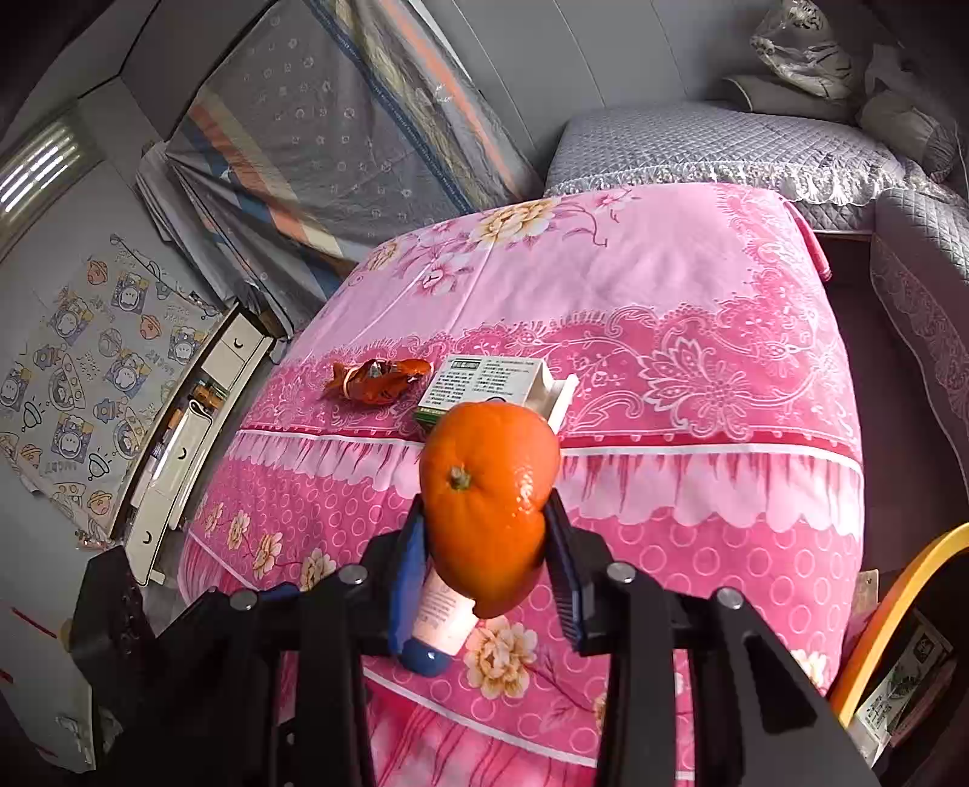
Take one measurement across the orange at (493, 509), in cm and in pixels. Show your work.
Actual size ≈ 3.5 cm
Edges: (423, 497), (543, 519)
Size in the image = √((543 − 423)² + (519 − 497)²) = 122 px
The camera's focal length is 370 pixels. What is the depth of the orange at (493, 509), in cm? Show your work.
Depth = focal length × actual size ÷ size in the image = 370 × 3.5 ÷ 122 = 10.6 cm
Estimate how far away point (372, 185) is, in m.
1.292
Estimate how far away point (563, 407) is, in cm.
25.5
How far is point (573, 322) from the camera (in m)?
0.309
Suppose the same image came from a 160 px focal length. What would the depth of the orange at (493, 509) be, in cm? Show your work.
Depth = focal length × actual size ÷ size in the image = 160 × 3.5 ÷ 122 = 4.6 cm
